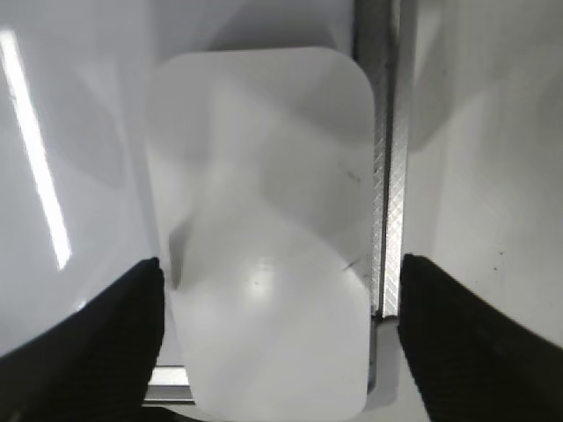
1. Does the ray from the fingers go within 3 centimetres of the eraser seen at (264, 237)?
yes
